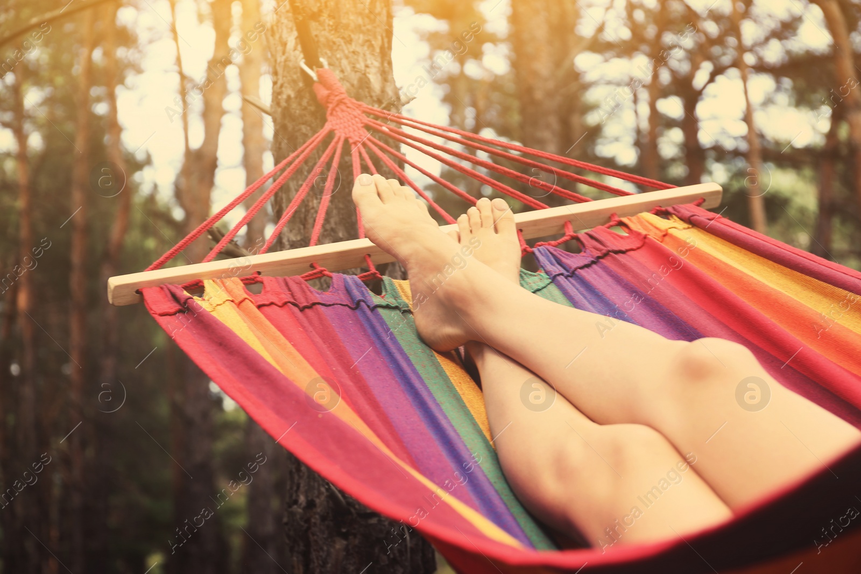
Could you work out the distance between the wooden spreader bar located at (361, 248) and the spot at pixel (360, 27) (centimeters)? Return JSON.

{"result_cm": 40.3}

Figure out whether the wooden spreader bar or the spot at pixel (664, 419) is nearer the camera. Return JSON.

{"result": "spot at pixel (664, 419)"}

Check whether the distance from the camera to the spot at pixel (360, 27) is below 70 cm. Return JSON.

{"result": false}

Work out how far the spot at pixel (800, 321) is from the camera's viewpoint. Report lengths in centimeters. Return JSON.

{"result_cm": 90.6}

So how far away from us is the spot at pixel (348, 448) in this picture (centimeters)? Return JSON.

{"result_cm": 68.7}

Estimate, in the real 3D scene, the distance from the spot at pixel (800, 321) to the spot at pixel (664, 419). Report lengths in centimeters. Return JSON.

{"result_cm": 30.4}

